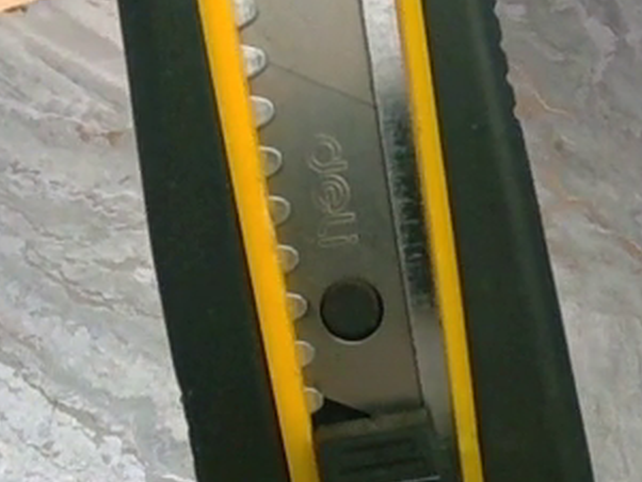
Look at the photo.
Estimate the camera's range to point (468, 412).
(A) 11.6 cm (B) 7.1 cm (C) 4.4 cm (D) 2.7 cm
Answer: B
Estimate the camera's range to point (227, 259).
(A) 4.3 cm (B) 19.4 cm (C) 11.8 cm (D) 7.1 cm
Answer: D
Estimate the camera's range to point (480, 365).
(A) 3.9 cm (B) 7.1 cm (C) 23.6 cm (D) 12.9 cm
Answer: B
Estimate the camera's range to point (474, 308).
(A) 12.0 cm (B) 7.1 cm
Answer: B
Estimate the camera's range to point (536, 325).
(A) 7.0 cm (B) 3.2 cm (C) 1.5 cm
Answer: A
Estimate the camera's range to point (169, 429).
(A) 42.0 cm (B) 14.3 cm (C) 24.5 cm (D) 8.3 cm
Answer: C
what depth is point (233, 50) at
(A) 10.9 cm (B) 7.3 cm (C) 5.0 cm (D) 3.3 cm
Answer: B
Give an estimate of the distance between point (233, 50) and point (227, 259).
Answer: 1.8 cm
